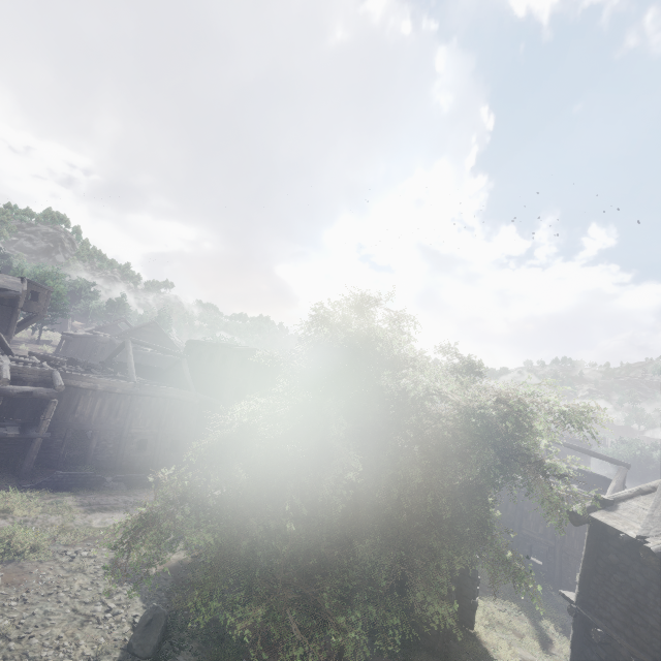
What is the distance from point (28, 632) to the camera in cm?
874

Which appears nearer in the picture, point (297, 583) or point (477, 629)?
point (297, 583)

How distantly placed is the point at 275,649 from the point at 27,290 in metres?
38.7

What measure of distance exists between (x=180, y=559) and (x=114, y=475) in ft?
34.9

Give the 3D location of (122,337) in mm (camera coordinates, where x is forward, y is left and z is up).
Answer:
(39312, 24755, -799)

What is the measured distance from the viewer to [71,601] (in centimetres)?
1016

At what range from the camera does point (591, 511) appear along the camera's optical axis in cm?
1030

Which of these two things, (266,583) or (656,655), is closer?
(266,583)

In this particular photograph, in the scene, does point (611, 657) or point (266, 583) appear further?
point (611, 657)

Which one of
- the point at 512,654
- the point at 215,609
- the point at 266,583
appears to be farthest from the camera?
the point at 512,654

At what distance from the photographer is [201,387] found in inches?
1241

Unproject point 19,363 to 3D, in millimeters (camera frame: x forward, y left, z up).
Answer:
(20812, 19609, -2049)

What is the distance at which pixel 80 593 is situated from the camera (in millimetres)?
10578

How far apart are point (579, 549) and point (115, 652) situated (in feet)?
80.5

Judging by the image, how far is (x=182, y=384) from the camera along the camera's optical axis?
94.0 feet

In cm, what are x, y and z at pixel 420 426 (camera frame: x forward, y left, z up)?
(718, -196, -208)

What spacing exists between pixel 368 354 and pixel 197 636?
1045 centimetres

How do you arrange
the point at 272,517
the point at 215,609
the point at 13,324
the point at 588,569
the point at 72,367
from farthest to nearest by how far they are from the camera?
the point at 13,324
the point at 72,367
the point at 215,609
the point at 588,569
the point at 272,517

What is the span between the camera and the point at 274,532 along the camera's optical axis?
6.75 metres

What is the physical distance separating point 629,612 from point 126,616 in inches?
568

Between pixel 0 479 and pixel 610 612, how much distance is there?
2544 cm

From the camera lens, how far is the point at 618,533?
9438 millimetres

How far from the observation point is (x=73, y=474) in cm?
1798
